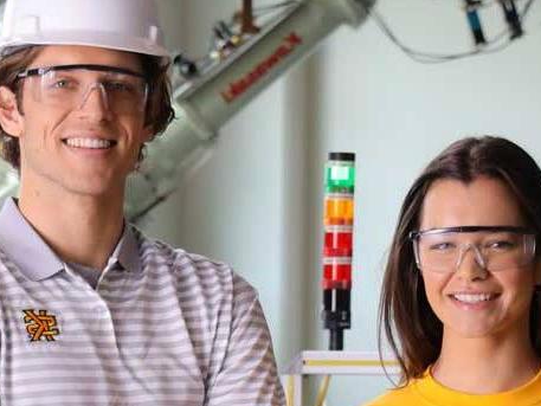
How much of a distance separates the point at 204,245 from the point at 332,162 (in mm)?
3591

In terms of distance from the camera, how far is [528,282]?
1.89 m

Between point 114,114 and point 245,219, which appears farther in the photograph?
point 245,219

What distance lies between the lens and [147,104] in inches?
78.7

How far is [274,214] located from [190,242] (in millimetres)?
548

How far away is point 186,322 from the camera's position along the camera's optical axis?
6.41ft

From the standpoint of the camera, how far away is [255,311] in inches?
79.7

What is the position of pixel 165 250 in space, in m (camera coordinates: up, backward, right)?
(-0.06, -2.06, -0.14)

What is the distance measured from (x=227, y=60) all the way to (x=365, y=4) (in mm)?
501

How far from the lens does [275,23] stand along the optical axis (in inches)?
198

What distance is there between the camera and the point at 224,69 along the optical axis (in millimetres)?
4995

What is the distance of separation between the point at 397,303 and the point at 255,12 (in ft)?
14.2

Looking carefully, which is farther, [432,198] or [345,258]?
[345,258]

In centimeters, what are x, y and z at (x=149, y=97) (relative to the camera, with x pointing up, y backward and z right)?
(14, -200, -16)

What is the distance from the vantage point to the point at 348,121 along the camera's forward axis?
7941 millimetres

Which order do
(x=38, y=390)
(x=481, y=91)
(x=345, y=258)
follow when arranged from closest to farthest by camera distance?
(x=38, y=390) < (x=345, y=258) < (x=481, y=91)

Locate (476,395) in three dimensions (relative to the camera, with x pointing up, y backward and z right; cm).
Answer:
(-24, -188, 25)

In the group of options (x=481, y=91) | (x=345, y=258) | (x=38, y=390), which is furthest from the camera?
(x=481, y=91)

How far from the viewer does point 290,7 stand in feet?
16.7

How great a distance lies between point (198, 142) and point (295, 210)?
9.61 ft

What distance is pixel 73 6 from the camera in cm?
197

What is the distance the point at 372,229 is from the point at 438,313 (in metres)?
5.89

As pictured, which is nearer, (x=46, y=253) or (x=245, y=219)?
(x=46, y=253)
